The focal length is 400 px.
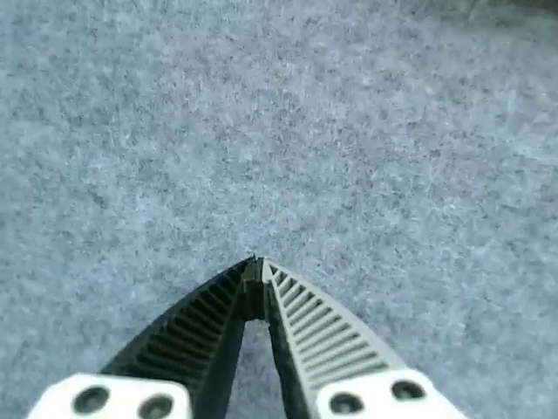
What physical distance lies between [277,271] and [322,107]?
5.4cm

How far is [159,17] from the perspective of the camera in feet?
0.424

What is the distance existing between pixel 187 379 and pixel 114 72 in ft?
0.322

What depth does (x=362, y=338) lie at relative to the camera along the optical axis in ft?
0.294

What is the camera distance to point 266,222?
0.416 ft

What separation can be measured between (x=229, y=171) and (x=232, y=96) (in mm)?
24

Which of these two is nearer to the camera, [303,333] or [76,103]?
[303,333]

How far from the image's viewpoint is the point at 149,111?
128mm

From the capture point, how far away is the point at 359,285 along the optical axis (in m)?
0.126

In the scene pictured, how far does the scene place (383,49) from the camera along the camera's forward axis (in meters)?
0.128

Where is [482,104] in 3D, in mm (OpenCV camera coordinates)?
(67, -32, 127)

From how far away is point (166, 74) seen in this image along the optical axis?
0.129m

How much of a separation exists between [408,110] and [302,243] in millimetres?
55

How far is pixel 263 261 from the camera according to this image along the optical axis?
0.121 meters

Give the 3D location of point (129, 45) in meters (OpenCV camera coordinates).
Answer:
(-0.047, -0.052, 0.129)

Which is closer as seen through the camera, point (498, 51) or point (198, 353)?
point (198, 353)

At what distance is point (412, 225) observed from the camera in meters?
0.126

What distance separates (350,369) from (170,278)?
0.223 feet

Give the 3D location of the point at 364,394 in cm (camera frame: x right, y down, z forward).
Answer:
(1.6, 3.4, 7.2)

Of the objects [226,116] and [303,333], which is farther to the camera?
[226,116]

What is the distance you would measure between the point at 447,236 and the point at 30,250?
134mm
